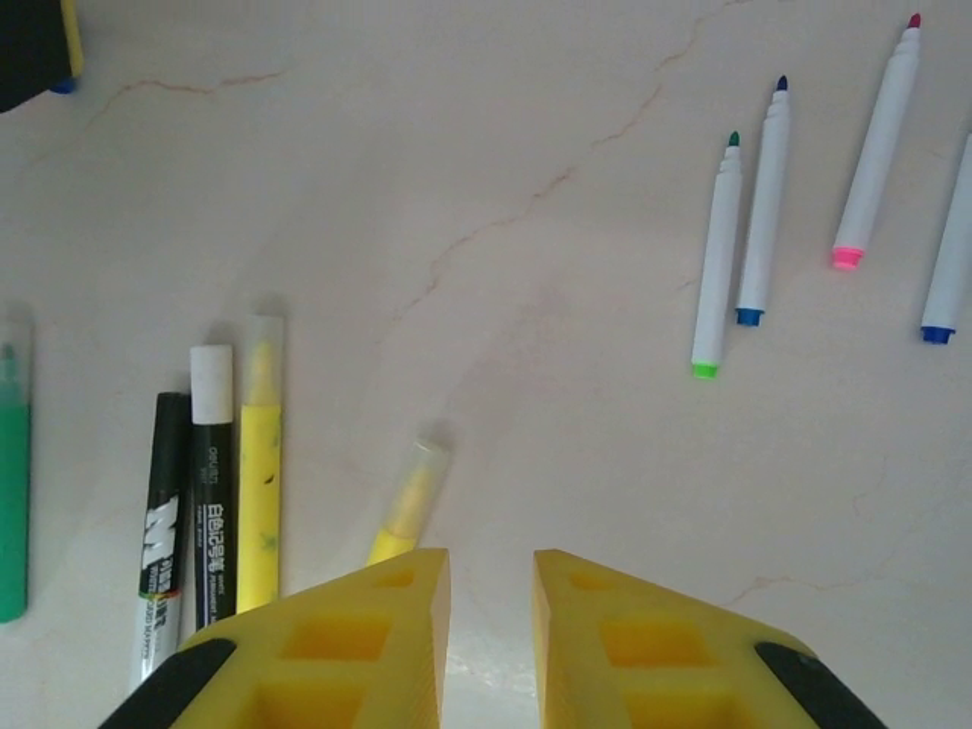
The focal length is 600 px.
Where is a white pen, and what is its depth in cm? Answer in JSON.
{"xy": [770, 173], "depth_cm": 20.6}
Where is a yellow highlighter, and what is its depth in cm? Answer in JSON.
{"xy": [258, 580], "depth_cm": 23.2}
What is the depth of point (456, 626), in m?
0.230
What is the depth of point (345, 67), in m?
0.235
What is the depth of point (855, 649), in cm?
20.9
